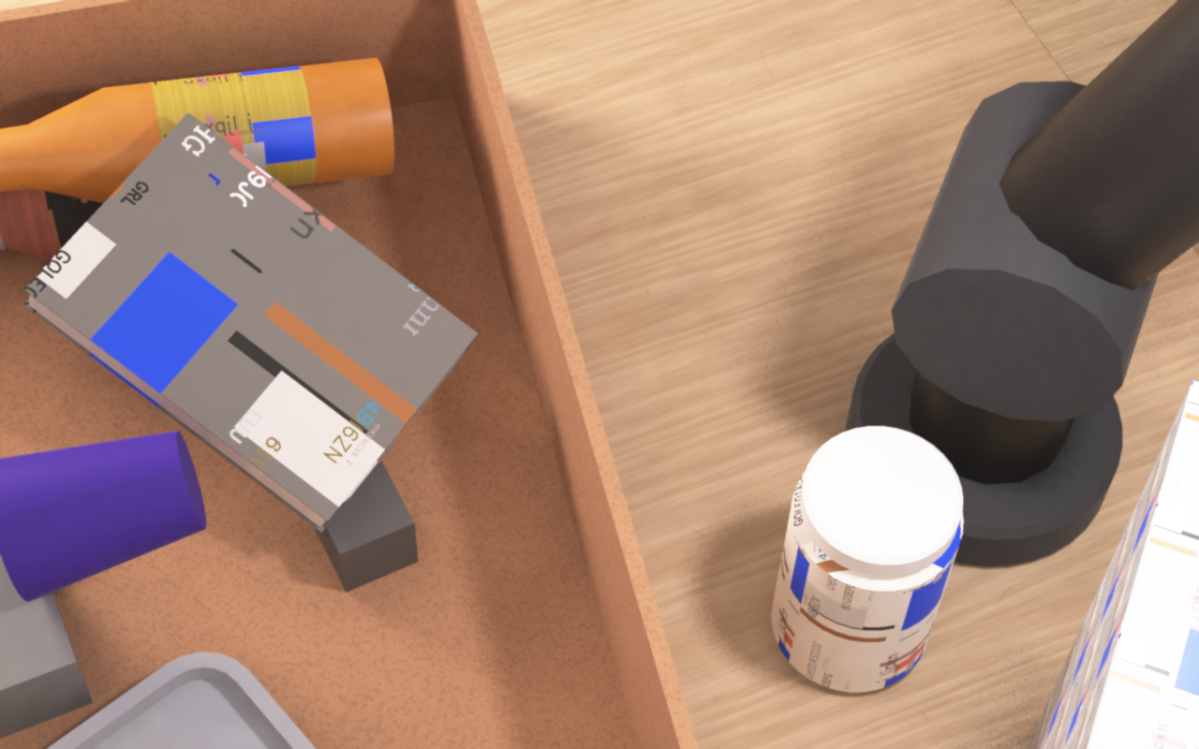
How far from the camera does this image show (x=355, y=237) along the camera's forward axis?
117.7 centimetres

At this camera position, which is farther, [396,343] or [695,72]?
[695,72]

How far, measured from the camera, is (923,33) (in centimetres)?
127.1

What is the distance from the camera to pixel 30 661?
98.8 cm

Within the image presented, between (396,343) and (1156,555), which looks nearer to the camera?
(1156,555)

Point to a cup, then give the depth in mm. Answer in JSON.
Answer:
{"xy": [94, 508], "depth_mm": 963}

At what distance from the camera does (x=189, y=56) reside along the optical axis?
1.154 m

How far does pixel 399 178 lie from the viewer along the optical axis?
120.0 cm

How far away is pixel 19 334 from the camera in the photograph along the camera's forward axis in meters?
1.138

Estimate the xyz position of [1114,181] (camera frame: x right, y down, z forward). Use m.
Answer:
(0.202, -0.076, 0.867)

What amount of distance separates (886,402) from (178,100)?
0.380m

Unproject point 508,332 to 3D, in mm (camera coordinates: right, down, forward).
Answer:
(-47, -22, 1146)

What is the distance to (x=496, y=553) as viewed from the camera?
3.523ft

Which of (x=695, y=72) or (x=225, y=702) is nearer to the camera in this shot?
(x=225, y=702)

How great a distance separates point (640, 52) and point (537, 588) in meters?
0.350

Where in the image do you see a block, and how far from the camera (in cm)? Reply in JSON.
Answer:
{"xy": [370, 533], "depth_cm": 103.5}

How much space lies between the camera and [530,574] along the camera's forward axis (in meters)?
1.068

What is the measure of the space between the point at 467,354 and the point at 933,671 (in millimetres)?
287

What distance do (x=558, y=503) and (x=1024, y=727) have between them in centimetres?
24.8
